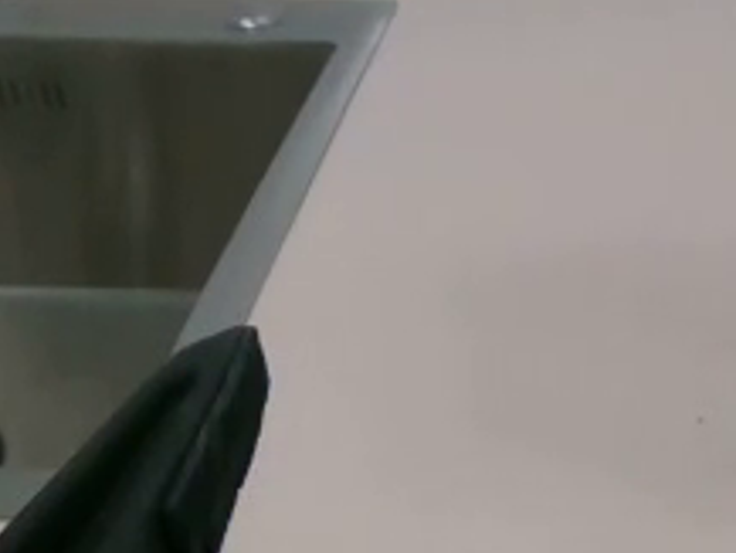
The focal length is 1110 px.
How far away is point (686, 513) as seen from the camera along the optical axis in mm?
335

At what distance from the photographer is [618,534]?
33.2 centimetres

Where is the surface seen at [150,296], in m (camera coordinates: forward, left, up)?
(0.727, 0.128, -0.015)

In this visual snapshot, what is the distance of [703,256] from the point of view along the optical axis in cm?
44.8

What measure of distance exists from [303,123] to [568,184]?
139mm

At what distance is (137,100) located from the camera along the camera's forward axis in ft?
2.242

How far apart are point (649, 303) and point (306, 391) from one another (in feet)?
0.441

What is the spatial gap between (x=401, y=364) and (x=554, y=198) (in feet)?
0.419

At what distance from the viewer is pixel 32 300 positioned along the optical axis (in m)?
0.741

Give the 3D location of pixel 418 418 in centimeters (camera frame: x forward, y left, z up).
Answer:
(38.8, -1.8, -4.9)

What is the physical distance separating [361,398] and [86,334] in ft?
1.144

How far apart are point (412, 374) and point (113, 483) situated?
0.305 meters

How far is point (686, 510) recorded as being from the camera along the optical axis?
13.23 inches

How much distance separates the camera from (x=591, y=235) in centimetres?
46.9

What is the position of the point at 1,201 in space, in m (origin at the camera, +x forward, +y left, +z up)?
(0.729, 0.210, 0.040)

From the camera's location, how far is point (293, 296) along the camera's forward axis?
45.6 centimetres

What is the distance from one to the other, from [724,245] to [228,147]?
1.054 feet

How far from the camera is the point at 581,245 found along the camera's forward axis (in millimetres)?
465
